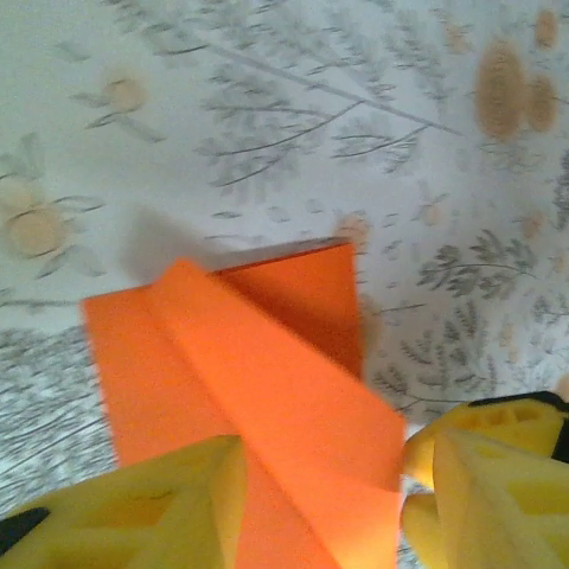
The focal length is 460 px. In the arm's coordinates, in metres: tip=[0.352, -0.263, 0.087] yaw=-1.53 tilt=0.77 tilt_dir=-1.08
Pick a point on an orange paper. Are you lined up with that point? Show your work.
Orange paper: pixel (244, 368)
Going straight down, the gripper lands at: (200, 376)
Gap right in the picture ≈ 0.012 m
Gap up in the picture ≈ 0.002 m
Picture right, in the arm's axes = (cos(yaw), sin(yaw)) = (cos(-1.53), sin(-1.53)) = (0.041, -0.999)
Picture up, in the arm's axes = (-sin(yaw), cos(yaw)) = (0.999, 0.041)
Move = gap right * picture right + gap up * picture up = 0.012 * (0.041, -0.999) + 0.002 * (0.999, 0.041) = (0.002, -0.012) m
Goal = tip + move = (0.352, -0.263) + (0.002, -0.012) = (0.354, -0.275) m
Distance to move = sqrt(0.002^2 + (-0.012)^2) = 0.012 m
Lined up (within 0.02 m)? 0.012 < 0.02, so yes
